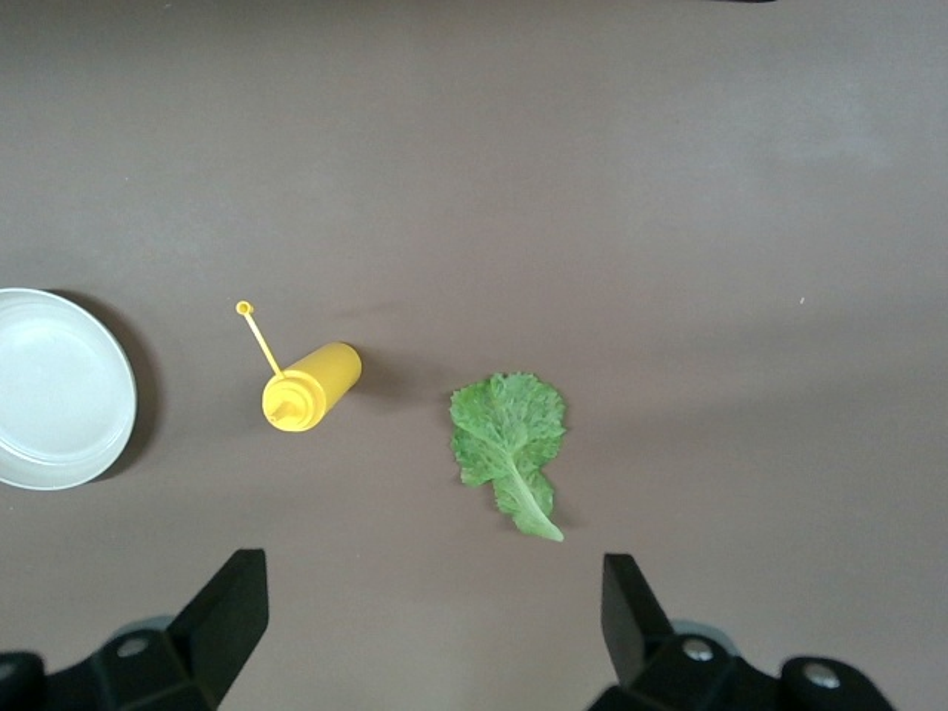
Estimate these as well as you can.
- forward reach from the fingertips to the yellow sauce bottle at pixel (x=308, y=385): 10.2 inches
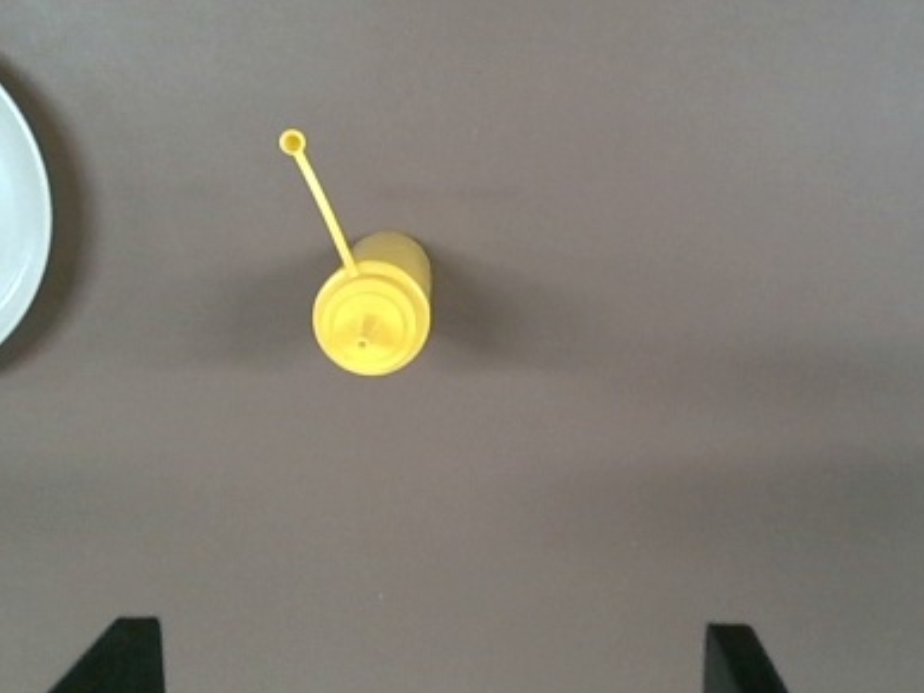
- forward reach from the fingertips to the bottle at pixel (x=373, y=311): 8.1 inches
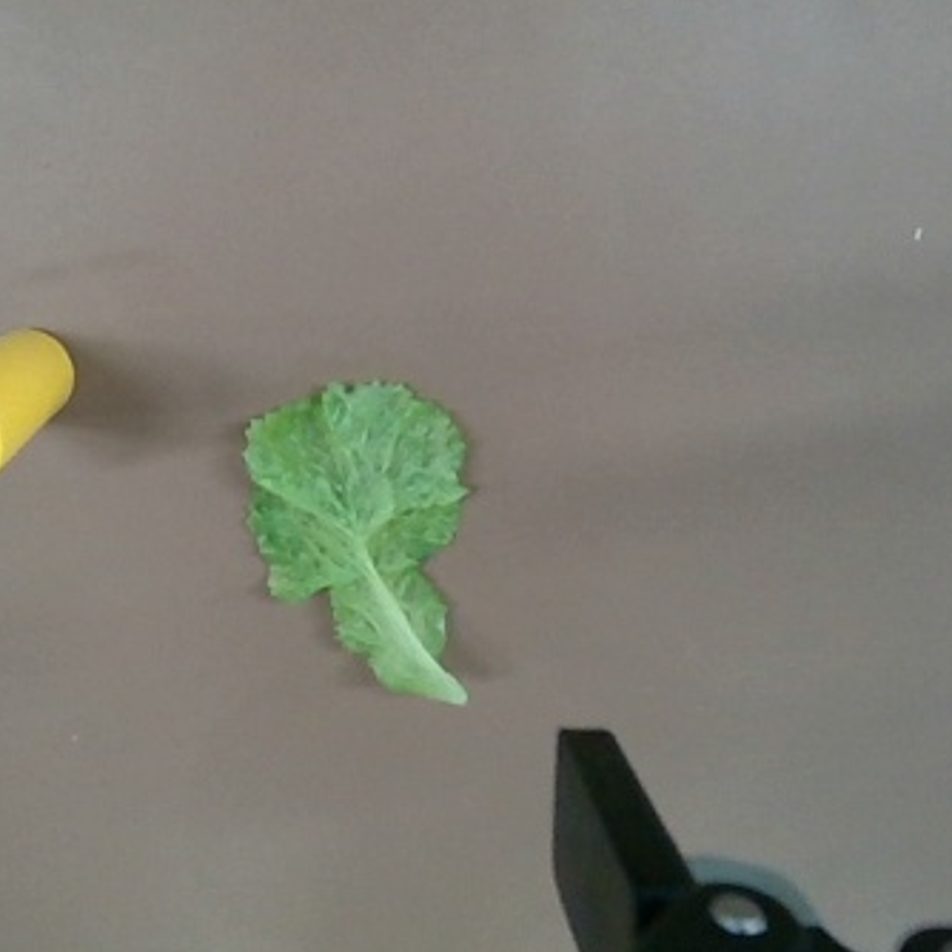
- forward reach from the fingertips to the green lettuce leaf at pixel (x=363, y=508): 15.0 inches
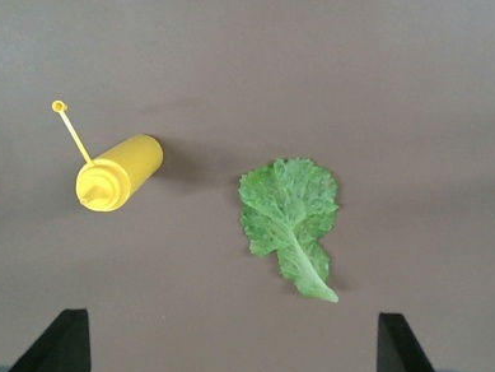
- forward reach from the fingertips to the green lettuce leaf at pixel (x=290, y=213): 15.0 inches
